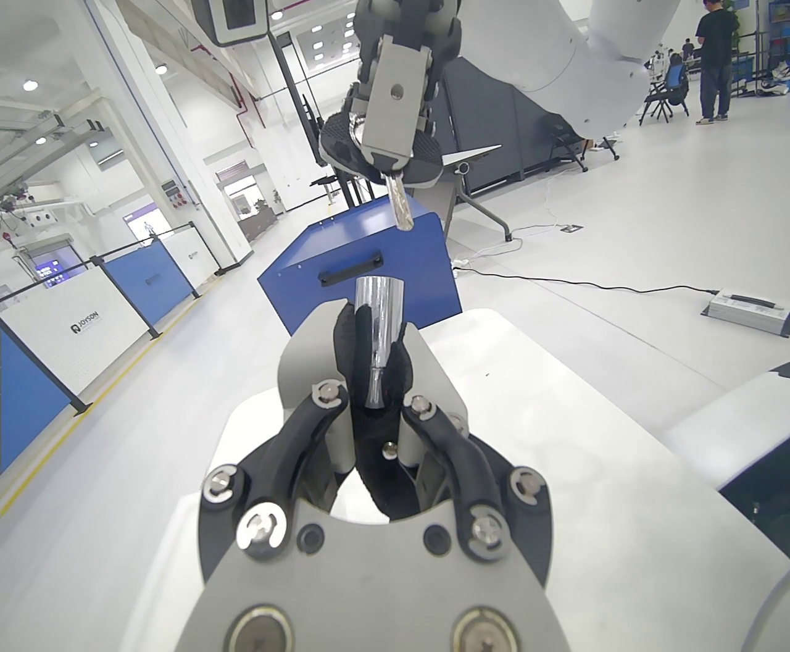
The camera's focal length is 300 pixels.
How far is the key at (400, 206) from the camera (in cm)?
12.5
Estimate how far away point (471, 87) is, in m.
3.188
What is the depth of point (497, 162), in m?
3.777
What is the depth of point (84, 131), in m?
4.193
